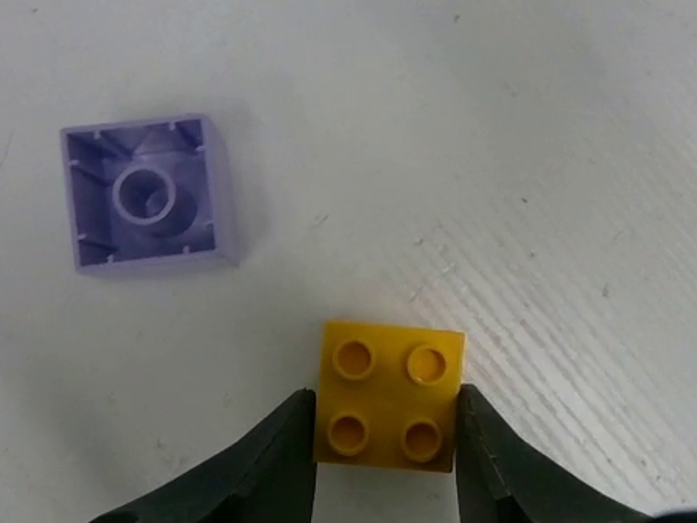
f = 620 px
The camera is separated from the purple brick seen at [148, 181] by 0.135 metres.
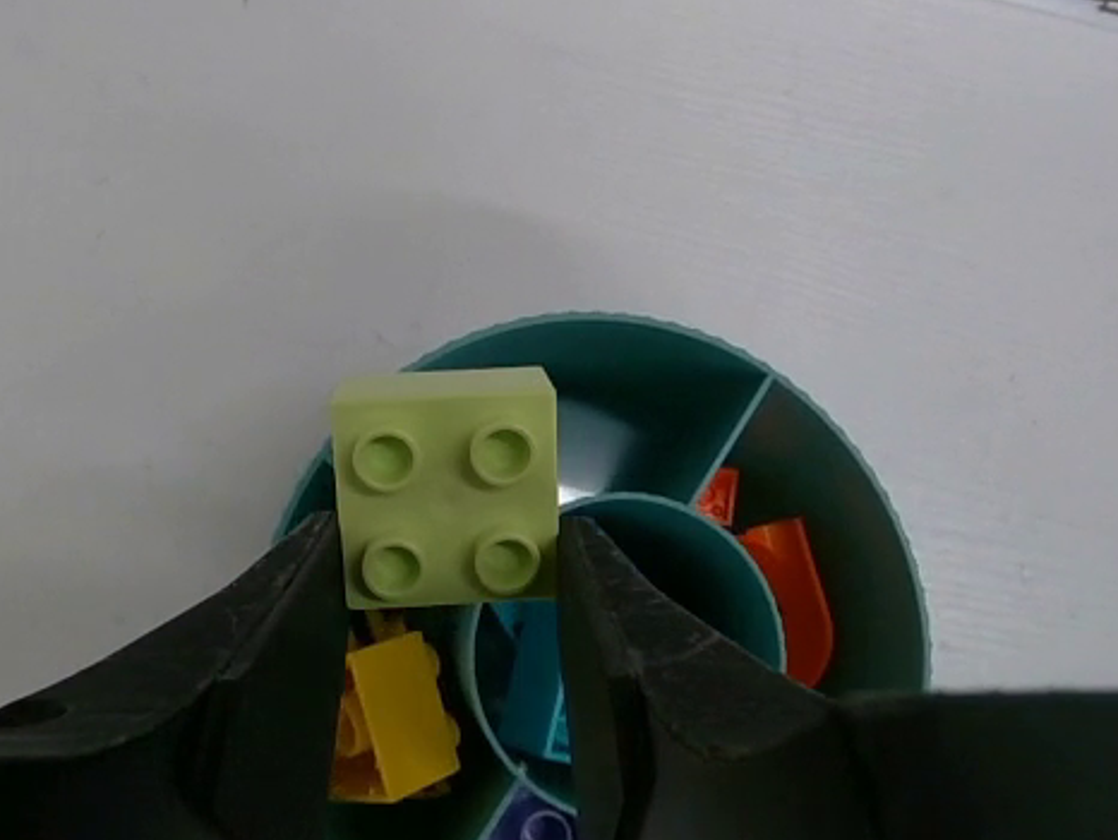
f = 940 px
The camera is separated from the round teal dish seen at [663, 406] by 0.260 metres.
